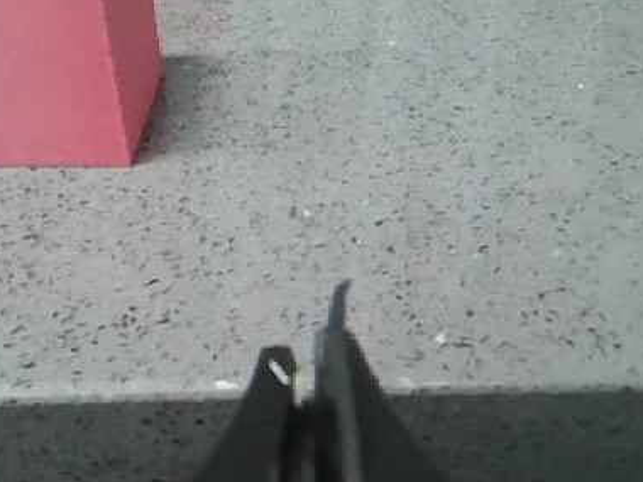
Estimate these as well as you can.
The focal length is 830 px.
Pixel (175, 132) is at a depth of 0.261 m.
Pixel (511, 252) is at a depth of 0.216 m.
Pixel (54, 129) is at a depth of 0.238 m.
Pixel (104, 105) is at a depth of 0.233 m.
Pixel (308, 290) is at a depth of 0.205 m.
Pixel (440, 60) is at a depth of 0.298 m.
